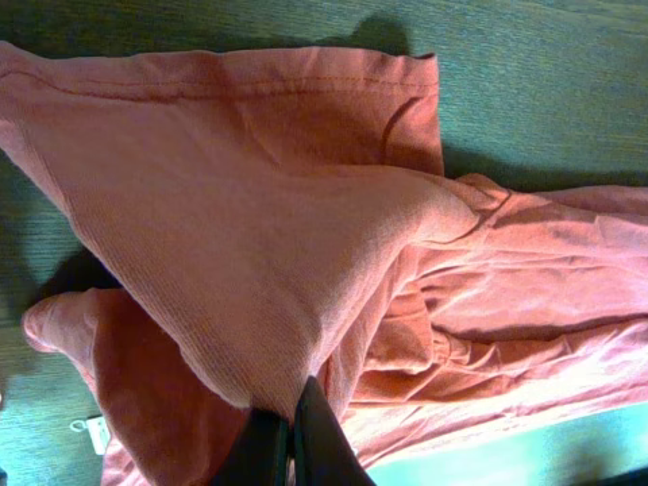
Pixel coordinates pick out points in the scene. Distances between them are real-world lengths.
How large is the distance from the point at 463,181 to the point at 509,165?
3.4cm

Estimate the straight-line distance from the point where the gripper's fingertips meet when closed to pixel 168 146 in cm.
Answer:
12.2

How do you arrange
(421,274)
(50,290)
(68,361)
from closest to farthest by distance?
1. (50,290)
2. (68,361)
3. (421,274)

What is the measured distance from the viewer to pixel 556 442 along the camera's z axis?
465 millimetres

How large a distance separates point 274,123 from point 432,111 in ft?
0.265

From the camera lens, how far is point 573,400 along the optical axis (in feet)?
1.331

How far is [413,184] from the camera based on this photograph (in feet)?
0.717

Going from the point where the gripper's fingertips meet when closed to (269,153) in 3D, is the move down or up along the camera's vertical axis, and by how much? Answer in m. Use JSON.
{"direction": "up", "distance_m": 0.076}

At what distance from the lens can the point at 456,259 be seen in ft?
0.881

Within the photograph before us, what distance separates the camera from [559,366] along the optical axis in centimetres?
35.5

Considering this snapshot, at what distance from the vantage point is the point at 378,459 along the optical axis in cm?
34.4

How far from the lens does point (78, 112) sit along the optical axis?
0.163m

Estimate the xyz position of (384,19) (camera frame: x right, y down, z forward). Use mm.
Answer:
(27, -100, 198)

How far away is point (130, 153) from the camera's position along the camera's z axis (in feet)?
0.541

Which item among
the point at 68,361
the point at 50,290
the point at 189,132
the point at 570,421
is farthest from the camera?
the point at 570,421

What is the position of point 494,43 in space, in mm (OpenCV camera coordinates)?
(84, -99, 223)

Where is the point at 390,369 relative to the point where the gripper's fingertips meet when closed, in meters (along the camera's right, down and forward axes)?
(0.047, 0.043, 0.176)

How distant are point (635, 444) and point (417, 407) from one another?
38.8 cm

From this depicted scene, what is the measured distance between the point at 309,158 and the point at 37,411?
0.664 ft

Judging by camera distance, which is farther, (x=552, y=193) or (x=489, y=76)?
(x=552, y=193)

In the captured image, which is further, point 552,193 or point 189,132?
point 552,193

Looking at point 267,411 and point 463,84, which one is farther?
point 463,84

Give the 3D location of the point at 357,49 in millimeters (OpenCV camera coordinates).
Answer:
(15, -87, 199)

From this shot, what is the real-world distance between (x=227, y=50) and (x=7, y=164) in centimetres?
10.2

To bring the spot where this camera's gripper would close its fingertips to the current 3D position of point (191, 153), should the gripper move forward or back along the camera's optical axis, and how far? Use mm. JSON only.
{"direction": "forward", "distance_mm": 84}

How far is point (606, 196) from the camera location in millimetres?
301

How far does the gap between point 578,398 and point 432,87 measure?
1.113 feet
